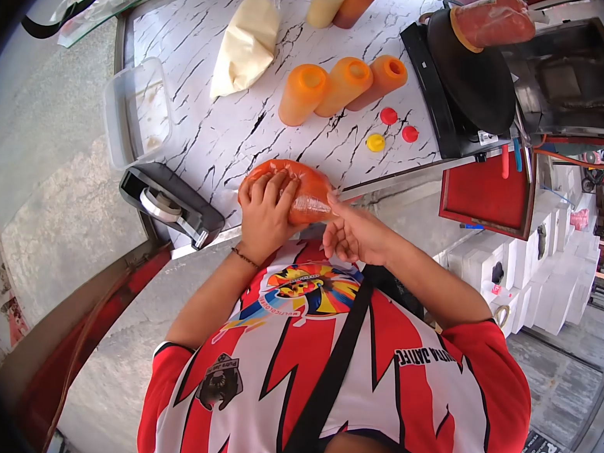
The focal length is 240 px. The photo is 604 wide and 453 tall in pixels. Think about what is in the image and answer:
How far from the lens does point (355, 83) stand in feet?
0.906

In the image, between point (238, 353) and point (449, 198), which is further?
point (449, 198)

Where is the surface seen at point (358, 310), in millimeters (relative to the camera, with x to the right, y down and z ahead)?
(78, 117, 310)

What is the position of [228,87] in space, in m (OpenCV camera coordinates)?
(-0.144, -0.260, 0.378)

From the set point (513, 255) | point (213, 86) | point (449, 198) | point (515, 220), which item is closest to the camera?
point (213, 86)

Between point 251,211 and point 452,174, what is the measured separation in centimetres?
144.6

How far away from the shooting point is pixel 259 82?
41.0 centimetres

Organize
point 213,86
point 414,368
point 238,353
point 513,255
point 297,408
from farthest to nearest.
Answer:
1. point 513,255
2. point 213,86
3. point 238,353
4. point 414,368
5. point 297,408

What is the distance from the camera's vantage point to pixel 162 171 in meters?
0.408

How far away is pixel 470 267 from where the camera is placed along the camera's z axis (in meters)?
1.754

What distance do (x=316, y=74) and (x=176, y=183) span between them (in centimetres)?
32.0

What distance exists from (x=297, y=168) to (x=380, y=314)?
10.99 inches

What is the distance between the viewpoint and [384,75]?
11.35 inches

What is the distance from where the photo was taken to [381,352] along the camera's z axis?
0.216 metres

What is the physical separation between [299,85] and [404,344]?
334mm

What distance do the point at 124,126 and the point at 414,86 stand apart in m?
0.685

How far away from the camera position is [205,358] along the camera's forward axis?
23.1 centimetres

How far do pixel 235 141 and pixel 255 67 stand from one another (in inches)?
5.95

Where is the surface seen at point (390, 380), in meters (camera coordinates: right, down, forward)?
(0.082, 0.150, 0.184)

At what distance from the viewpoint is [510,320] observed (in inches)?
65.03

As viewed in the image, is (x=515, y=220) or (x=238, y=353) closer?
(x=238, y=353)

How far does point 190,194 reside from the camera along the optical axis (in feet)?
1.371

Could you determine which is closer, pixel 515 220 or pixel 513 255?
pixel 515 220
